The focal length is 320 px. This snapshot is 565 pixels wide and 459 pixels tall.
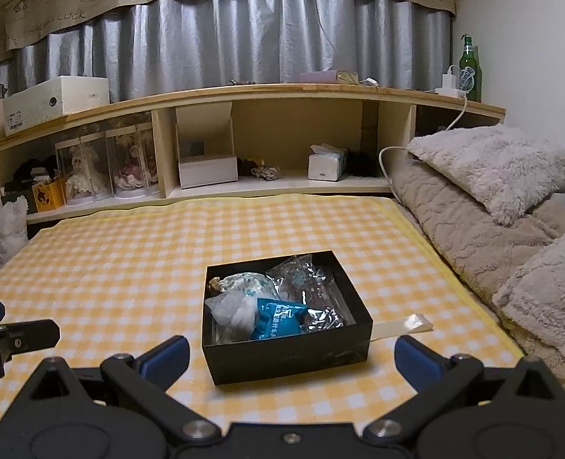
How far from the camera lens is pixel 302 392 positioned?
32.8 centimetres

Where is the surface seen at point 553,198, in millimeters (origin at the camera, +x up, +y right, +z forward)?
(78, 541, 464)

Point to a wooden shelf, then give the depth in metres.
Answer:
(246,91), 0.736 metres

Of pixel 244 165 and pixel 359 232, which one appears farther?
pixel 244 165

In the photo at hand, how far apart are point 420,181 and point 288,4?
78.0cm

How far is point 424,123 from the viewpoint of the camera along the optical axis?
961 mm

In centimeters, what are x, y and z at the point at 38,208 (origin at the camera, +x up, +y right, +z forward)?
(9.4, -82.4, 84.0)

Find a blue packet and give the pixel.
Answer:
(278, 318)

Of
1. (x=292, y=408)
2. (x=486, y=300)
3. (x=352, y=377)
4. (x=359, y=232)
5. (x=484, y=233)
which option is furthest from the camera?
(x=359, y=232)

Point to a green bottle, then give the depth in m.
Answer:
(470, 68), 0.852 m

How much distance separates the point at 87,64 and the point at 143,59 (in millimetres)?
256

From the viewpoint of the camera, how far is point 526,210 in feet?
1.622

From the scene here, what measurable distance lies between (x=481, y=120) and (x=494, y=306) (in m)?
0.699

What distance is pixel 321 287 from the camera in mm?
423

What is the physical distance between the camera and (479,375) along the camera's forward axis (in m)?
0.069

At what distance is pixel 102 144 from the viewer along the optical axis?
2.824 ft

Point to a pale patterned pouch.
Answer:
[246,283]

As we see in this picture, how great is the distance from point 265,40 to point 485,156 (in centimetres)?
80.2

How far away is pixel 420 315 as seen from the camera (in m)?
0.426

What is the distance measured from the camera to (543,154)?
49.6cm

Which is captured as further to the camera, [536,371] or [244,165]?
[244,165]
